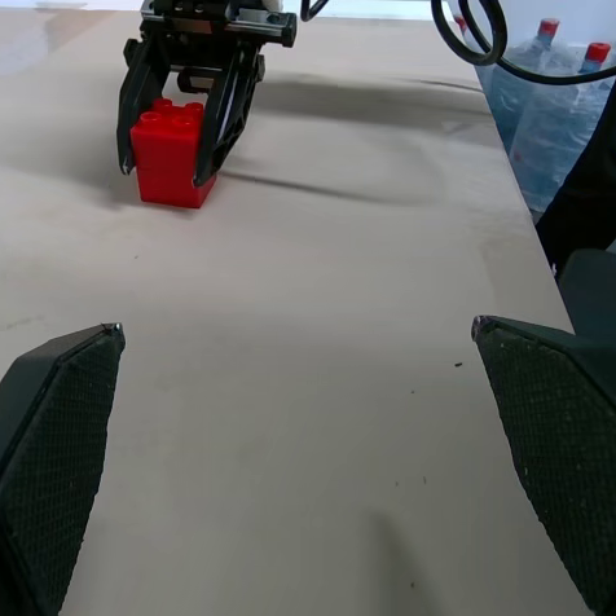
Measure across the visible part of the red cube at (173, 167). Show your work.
Physical size ≈ 5.2 cm
Endpoints: (163, 99), (180, 208)
Apparent size = √((180 - 163)² + (208 - 99)²) = 110 px
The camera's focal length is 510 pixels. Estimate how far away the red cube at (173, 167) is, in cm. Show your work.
Depth = focal length · physical size / apparent size = 510 · 5.2 / 110 = 24.1 cm
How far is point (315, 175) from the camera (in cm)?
28.5
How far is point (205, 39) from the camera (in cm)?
24.0
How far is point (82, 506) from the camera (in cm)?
7.9
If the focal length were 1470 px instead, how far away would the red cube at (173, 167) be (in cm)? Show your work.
Depth = focal length · physical size / apparent size = 1470 · 5.2 / 110 = 69.5 cm
